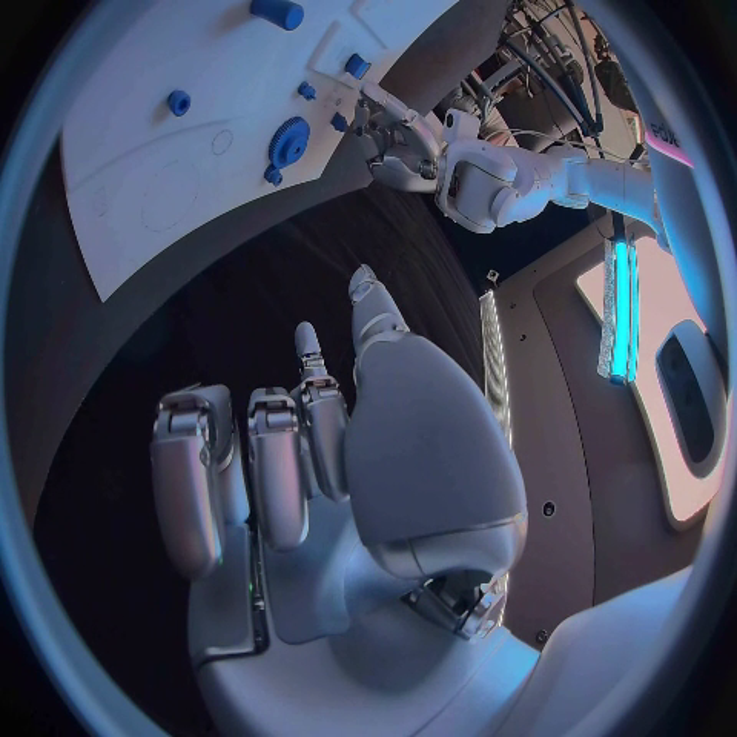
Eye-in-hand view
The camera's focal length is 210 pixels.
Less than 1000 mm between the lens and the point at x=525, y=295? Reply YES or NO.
NO
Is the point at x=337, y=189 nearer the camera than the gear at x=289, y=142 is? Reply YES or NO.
NO
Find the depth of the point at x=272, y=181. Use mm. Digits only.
224
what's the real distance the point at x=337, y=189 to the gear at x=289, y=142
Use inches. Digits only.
14.2
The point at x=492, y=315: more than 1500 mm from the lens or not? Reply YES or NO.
YES
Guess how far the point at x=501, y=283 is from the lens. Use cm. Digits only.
231.2
